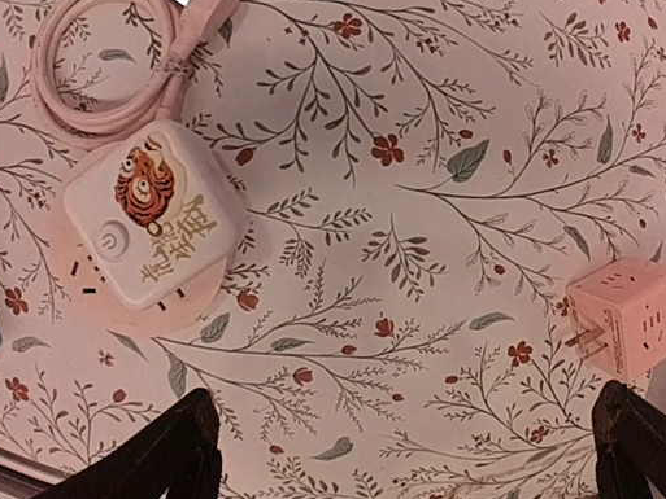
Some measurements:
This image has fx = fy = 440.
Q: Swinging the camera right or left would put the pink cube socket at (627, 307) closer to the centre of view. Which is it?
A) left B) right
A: B
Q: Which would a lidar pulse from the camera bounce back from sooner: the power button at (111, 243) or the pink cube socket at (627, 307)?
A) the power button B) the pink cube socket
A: A
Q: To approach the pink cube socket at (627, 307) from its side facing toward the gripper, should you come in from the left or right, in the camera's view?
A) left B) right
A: A
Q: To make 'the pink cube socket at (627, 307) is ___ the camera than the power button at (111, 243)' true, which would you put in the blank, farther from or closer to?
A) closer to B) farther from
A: B
